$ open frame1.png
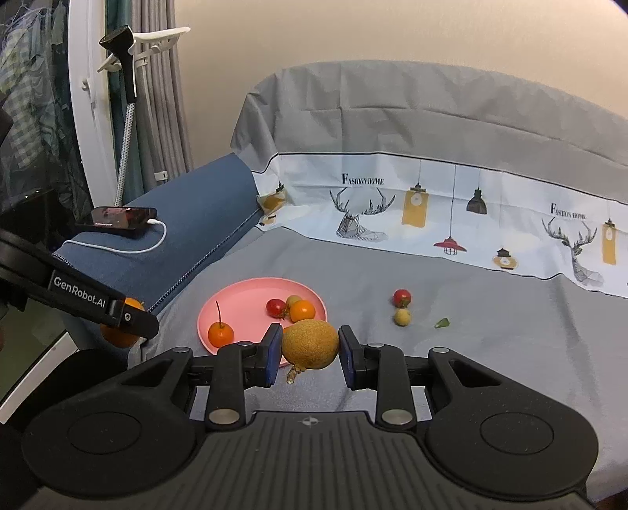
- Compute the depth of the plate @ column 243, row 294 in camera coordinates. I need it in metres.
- 0.501 m
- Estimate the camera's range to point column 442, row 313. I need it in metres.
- 0.456 m
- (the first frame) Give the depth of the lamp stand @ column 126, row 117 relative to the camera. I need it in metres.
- 0.687 m
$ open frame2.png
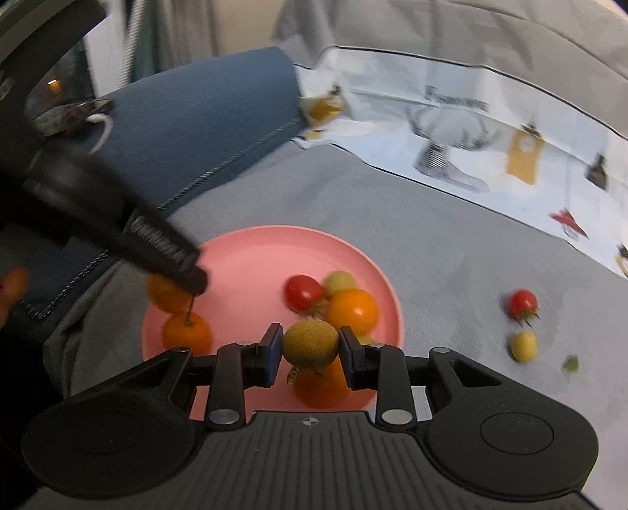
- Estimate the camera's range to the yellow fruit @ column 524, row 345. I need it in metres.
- 0.192 m
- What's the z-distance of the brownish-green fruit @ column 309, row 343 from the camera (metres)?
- 0.129 m
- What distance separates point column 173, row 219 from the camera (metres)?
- 0.293 m
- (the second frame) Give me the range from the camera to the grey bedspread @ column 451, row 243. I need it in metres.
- 0.303 m
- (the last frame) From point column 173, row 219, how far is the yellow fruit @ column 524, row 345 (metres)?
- 0.363 m
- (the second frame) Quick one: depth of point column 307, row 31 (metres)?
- 0.439 m
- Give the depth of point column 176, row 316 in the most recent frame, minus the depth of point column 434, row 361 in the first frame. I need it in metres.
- 0.117 m
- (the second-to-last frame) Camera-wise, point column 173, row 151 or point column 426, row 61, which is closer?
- point column 426, row 61
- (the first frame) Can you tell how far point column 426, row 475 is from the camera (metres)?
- 0.039 m
